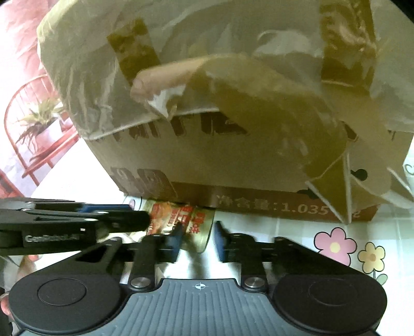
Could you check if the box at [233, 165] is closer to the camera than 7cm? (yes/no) No
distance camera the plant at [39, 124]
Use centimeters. 62.8cm
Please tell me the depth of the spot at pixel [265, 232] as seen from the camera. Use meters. 0.157m
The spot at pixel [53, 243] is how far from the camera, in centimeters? 8.3cm
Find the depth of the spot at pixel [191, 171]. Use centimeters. 15.6cm
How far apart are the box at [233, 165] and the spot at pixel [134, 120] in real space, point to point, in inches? 3.1in
